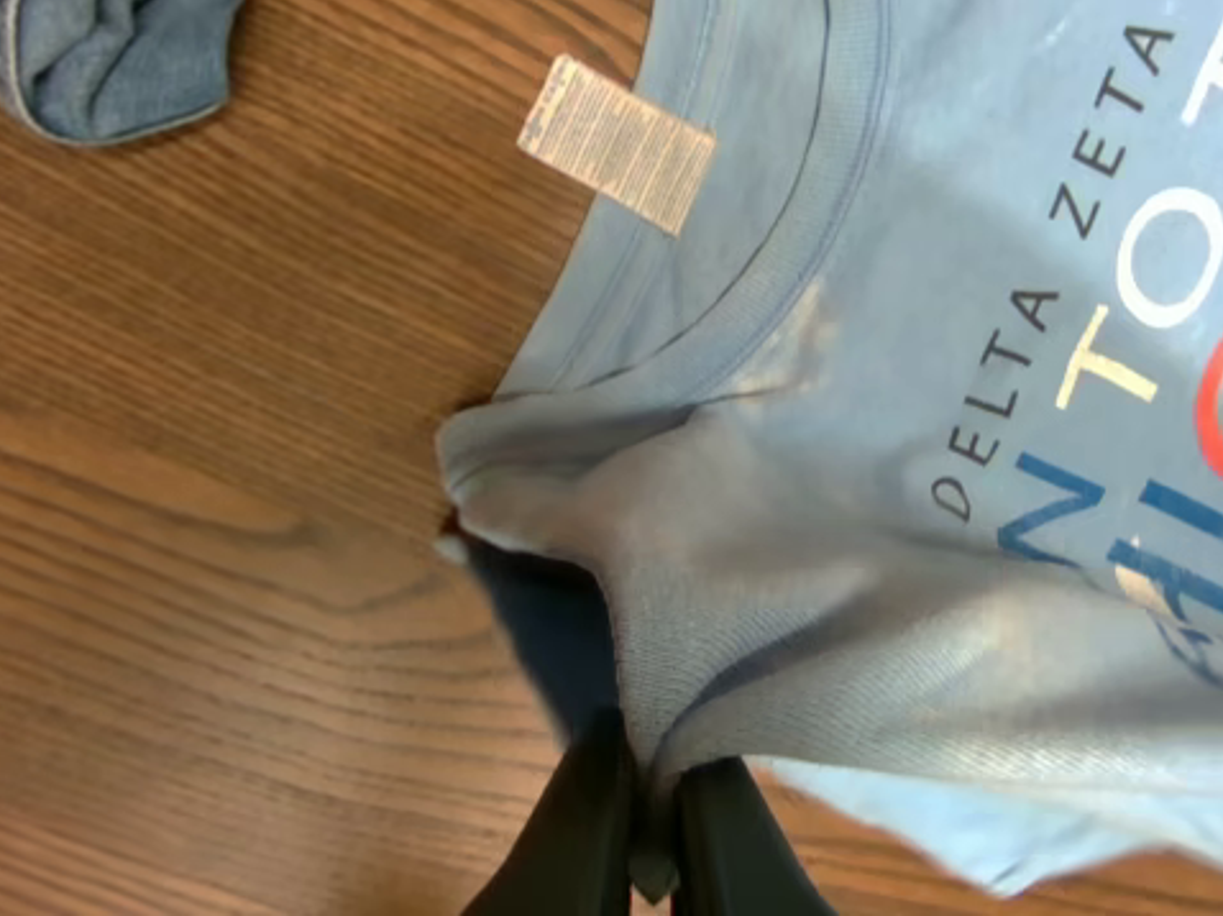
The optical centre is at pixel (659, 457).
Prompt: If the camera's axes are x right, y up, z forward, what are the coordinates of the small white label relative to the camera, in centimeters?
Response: (-1.6, 8.6, 22.0)

